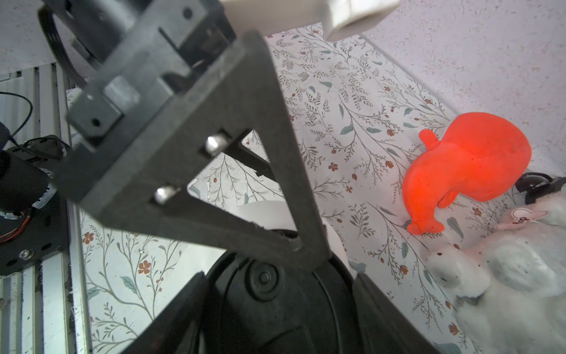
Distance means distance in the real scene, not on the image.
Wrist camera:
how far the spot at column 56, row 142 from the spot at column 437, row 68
The Euclidean distance from the spot at column 56, row 142 to the spot at column 437, row 68 measures 78.6cm.
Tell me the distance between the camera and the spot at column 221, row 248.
The camera is separated from the spot at column 221, row 248 by 7.3cm.
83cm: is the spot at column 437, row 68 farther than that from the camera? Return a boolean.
False
